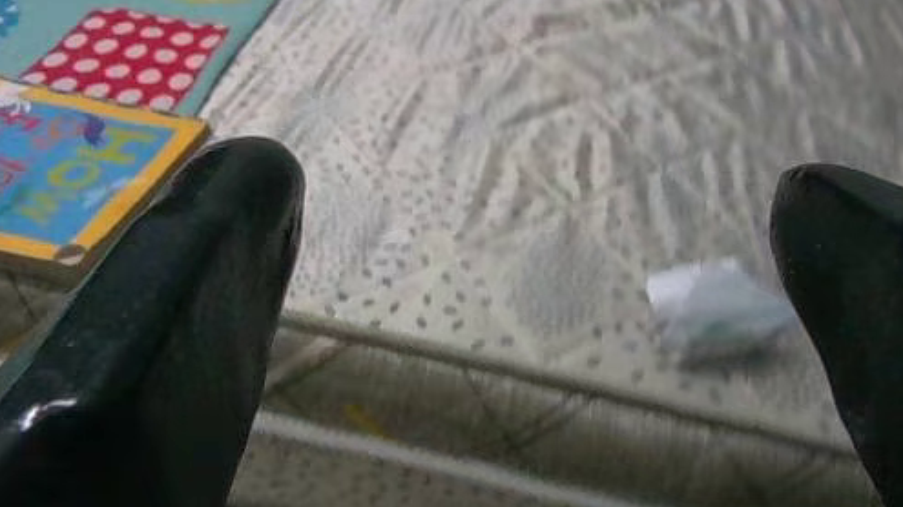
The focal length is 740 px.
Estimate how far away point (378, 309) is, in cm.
46.6
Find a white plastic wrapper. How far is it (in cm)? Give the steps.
Location: (714, 314)
Endpoints: (661, 324), (772, 294)
Size in pixels = sqrt((772 - 661)**2 + (324 - 294)**2) = 115 px
Actual size ~ 7.0 cm
Depth = focal length * actual size / size in pixels = 740 * 7.0 / 115 = 45.0 cm
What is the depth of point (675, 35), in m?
0.755
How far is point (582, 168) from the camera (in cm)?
58.4
